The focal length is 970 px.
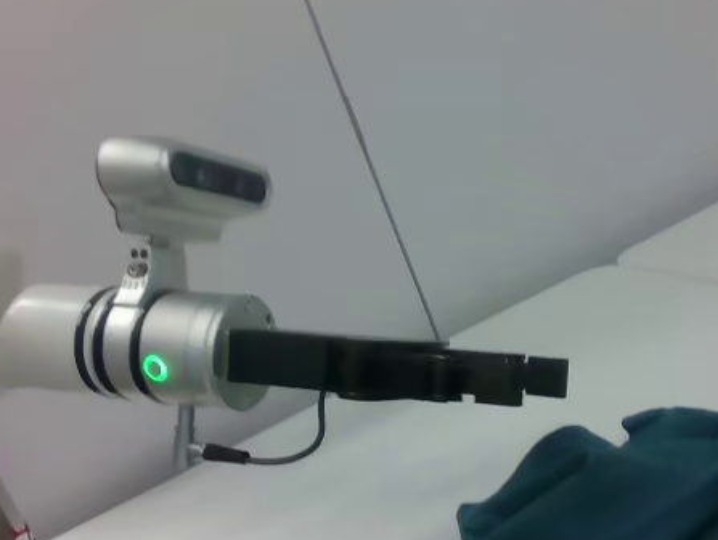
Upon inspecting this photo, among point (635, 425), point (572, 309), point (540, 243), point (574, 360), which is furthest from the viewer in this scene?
point (540, 243)

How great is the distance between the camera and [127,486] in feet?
2.853

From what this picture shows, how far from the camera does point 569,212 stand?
37.16 inches

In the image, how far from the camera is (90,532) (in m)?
0.792

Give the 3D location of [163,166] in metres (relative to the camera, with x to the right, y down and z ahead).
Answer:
(-0.089, -0.047, 0.451)

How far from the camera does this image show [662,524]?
45.6cm

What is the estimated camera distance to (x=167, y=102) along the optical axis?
816 millimetres

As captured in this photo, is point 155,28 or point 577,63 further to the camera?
point 577,63

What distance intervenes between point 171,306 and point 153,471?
44.4 centimetres

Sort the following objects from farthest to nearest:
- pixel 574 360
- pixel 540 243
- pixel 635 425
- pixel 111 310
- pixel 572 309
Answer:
pixel 540 243 > pixel 572 309 > pixel 574 360 > pixel 635 425 > pixel 111 310

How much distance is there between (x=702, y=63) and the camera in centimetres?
95.0

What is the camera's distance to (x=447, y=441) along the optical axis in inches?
26.68

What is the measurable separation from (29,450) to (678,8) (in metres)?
0.715

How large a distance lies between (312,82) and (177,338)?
43.9cm

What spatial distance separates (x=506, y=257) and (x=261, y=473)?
1.073 feet

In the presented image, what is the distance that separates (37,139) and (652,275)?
0.515m

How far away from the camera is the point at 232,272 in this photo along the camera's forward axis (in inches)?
33.96

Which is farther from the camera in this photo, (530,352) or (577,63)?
(577,63)

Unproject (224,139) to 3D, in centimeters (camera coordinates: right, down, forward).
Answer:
(-11.3, -11.0, 83.5)

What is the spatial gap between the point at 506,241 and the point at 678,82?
0.229 m

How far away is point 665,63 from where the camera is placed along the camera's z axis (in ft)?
3.082

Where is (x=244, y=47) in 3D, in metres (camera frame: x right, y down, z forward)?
(-0.094, -0.184, 0.825)
